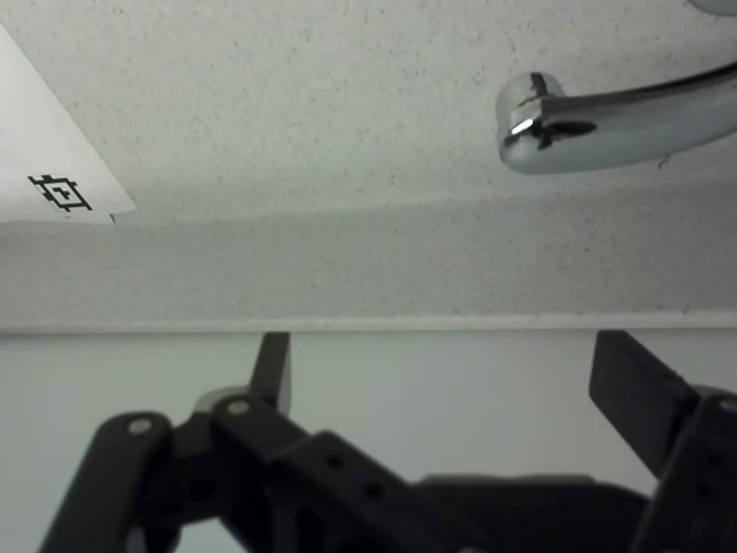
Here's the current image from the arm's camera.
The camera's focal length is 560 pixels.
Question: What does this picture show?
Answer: A black gripper is in front of a pale speckled surface, with a shiny metal fixture on the right and a white sheet with a printed black marker on the left.

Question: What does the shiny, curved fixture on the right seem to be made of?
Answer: It seems to be made of polished metal, likely chrome-plated.

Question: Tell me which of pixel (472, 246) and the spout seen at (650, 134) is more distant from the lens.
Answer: Pixel (472, 246)

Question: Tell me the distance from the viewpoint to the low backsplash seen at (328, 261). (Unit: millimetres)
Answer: 386 millimeters

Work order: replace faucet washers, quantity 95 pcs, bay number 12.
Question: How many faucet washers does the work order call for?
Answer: It calls for 95 pcs.

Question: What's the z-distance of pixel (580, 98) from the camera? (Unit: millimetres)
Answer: 173 millimeters

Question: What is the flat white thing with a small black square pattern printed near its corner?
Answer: It is a sheet of paper with a printed marker on it.

